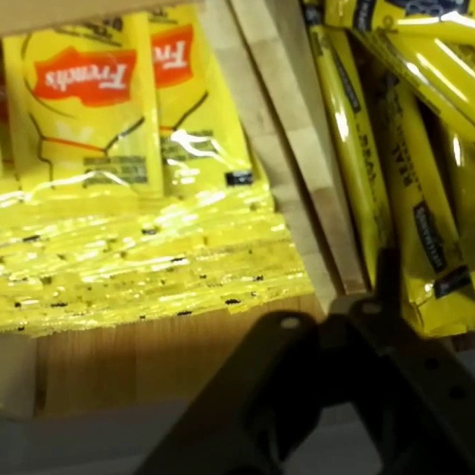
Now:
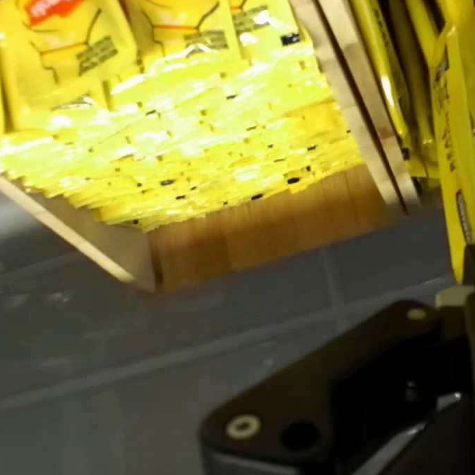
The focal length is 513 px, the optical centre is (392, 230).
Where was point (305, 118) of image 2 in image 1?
[252, 253]
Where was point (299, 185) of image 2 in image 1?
[240, 306]
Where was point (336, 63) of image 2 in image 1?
[300, 205]
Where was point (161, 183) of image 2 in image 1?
[49, 305]
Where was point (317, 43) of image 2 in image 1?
[278, 181]
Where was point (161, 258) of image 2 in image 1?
[49, 372]
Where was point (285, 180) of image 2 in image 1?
[222, 301]
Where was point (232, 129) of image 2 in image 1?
[151, 258]
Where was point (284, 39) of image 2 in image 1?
[229, 177]
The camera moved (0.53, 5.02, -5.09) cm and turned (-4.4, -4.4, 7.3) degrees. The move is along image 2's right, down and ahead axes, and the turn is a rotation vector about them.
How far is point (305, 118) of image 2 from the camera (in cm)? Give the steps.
In image 1: (252, 253)
Lens distortion: small
Corrected for the turn = (252, 253) rotated by (4.4, 4.4, -7.3) degrees = (295, 228)
Disparity in y = 228 − 118 = 110 px
Pixels from centre = 228 − 230 = -2 px
Depth = (focal length × move down − pixels from centre × move ahead) ÷ disparity = (513 × 5.02 − (-2) × (-5.09)) ÷ 110 = (2575.26 − 10.18) ÷ 110 = 2565.08 ÷ 110 = 23.3 cm
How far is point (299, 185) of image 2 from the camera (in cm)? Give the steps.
In image 1: (240, 306)
Lens distortion: small
Corrected for the turn = (240, 306) rotated by (4.4, 4.4, -7.3) degrees = (291, 281)
Disparity in y = 281 − 185 = 96 px
Pixels from centre = 281 − 230 = 51 px
Depth = (focal length × move down − pixels from centre × move ahead) ÷ disparity = (513 × 5.02 − 51 × (-5.09)) ÷ 96 = (2575.26 − (-259.59)) ÷ 96 = 2834.85 ÷ 96 = 29.5 cm
